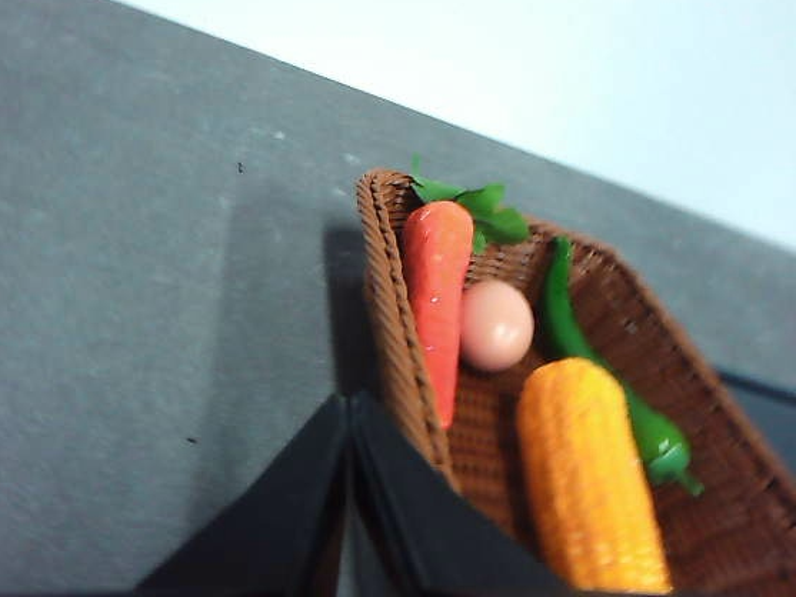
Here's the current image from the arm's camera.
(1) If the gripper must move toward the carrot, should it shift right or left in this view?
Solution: Right.
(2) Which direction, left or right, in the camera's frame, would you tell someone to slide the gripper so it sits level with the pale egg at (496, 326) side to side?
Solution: Right.
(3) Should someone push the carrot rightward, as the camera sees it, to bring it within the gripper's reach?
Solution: No.
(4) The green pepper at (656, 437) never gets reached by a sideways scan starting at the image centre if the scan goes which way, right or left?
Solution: Left.
